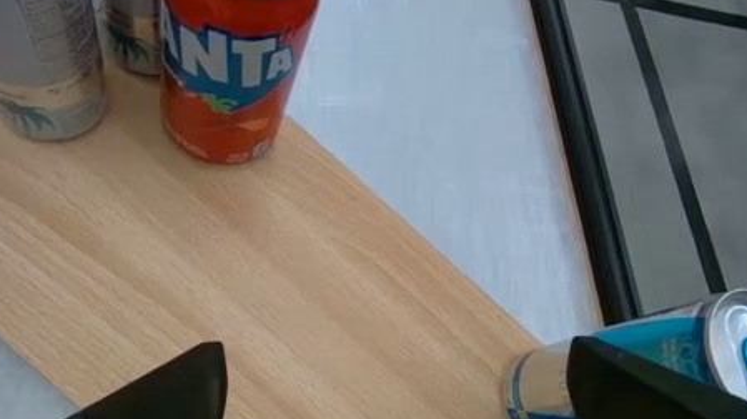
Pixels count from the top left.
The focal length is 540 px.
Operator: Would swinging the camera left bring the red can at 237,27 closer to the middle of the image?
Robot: yes
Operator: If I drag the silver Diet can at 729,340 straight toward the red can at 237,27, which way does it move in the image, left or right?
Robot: left
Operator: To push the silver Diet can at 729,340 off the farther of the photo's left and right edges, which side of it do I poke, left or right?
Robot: right
